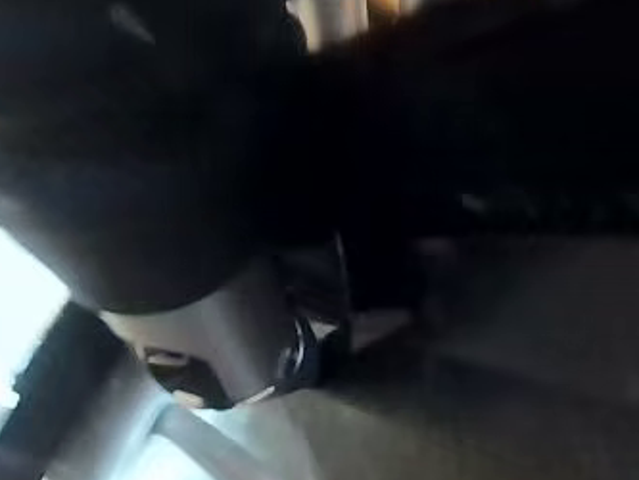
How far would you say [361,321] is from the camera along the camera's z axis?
108 mm

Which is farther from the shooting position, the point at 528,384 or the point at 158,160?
the point at 528,384

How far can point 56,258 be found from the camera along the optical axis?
0.234 ft

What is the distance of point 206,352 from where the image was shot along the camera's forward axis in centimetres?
8.7

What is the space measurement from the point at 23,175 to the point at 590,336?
0.076 m

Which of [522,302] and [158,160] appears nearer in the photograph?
[158,160]

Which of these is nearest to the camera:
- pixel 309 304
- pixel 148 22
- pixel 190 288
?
pixel 148 22

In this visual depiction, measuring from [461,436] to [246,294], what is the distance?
1.73 inches

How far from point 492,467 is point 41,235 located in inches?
2.82

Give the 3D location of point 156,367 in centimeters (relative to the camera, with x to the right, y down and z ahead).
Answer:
(-2.3, 1.8, 8.9)

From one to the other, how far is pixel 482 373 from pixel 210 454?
81 millimetres

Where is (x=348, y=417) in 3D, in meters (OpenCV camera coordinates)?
(0.006, 0.034, 0.116)

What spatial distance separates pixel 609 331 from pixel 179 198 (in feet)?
0.205

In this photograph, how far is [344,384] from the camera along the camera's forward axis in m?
0.116

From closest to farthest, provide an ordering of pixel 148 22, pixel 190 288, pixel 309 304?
1. pixel 148 22
2. pixel 190 288
3. pixel 309 304

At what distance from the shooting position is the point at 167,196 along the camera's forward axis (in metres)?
0.063

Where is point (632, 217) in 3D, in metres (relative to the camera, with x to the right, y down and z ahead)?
(0.049, -0.003, 0.086)

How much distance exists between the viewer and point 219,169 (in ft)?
0.209

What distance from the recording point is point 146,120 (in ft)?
0.187

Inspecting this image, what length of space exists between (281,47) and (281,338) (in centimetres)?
5.1

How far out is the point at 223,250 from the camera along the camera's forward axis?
0.241 feet

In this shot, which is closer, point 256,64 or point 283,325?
point 256,64

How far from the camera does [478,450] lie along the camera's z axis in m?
0.094
